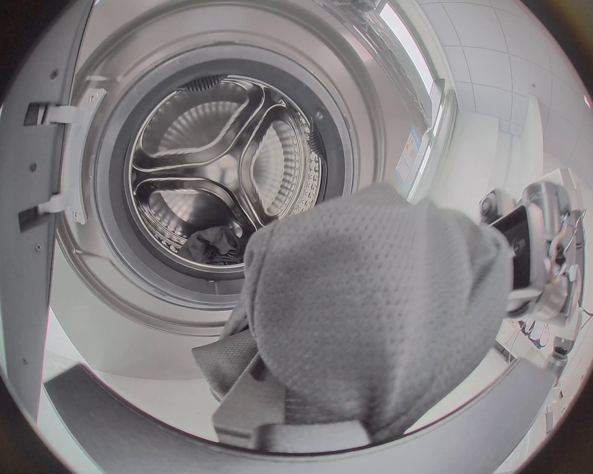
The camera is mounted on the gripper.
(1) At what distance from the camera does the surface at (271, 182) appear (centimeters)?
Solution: About 48.2 cm from the camera.
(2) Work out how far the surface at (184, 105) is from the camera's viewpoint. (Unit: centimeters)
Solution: Depth: 27.1 cm.
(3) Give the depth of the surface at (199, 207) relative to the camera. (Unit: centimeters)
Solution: That's 39.9 cm.
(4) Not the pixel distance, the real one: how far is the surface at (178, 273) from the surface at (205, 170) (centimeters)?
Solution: I get 27.4 cm.
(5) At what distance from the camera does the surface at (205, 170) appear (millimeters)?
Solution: Approximately 354 mm.
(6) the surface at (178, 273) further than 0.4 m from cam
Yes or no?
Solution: no
